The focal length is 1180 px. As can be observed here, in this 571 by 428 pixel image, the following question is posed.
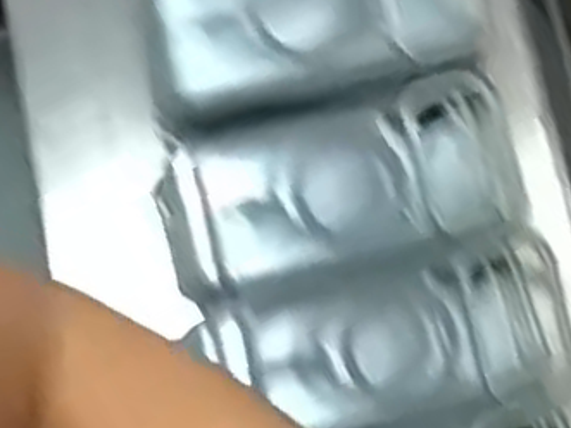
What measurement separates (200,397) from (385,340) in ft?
0.628

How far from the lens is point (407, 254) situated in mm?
558

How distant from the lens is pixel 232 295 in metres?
0.570

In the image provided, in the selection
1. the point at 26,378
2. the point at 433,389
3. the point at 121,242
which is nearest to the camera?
the point at 26,378

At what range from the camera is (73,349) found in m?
0.369

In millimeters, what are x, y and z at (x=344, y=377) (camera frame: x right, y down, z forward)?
(28, 77, 557)

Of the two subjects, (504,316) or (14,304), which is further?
(504,316)

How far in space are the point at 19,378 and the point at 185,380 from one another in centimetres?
5.2

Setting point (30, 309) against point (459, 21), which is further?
point (459, 21)

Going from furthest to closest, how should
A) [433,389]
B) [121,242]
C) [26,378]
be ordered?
[121,242] > [433,389] > [26,378]

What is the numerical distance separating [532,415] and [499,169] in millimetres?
116

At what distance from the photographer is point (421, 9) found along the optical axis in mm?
551

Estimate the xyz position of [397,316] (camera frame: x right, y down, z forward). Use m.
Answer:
(0.053, 0.049, 0.556)

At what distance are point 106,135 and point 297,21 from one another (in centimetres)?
24.8

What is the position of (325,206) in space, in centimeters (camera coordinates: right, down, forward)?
(2.2, -0.4, 64.3)

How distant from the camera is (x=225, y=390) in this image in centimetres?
38.6

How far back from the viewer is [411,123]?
1.853 ft

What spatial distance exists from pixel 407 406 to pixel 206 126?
0.163 m

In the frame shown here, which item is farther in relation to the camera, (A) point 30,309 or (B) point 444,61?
(B) point 444,61

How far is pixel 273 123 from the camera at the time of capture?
0.570 meters

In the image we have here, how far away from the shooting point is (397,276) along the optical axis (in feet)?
1.828

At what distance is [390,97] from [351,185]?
0.091 m

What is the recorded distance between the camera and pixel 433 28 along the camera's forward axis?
1.805ft
